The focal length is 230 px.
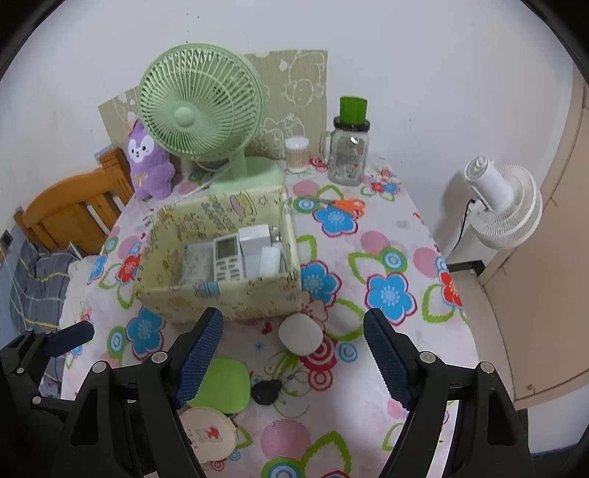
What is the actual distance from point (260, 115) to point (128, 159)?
483 mm

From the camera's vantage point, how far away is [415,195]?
66.8 cm

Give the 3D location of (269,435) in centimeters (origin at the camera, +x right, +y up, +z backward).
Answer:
(-2.7, -21.2, -19.8)

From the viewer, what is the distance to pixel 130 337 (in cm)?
27.4

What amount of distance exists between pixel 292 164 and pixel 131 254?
0.41 metres

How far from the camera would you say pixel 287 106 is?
45.1cm

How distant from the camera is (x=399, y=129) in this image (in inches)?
19.41

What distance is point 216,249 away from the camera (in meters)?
0.34

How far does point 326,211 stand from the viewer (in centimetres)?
41.6

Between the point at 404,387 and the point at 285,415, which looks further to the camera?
the point at 285,415

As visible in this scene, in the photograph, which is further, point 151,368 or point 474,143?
point 474,143

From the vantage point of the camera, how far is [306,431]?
0.20m

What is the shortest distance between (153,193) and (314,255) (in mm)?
423

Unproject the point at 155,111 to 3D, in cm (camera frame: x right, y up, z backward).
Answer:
(-20.5, 21.0, -24.5)

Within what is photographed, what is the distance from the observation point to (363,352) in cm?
25.6

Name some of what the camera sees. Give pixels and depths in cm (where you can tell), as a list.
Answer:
- white fan [502, 206]
- yellow patterned fabric box [235, 298]: 23.5 cm
- green rounded case [221, 381]: 23.5 cm
- green desk fan [200, 112]: 25.4 cm
- cotton swab jar [296, 154]: 46.8 cm
- white remote [228, 259]: 32.2 cm

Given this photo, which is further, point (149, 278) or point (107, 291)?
point (107, 291)

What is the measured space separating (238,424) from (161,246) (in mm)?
259
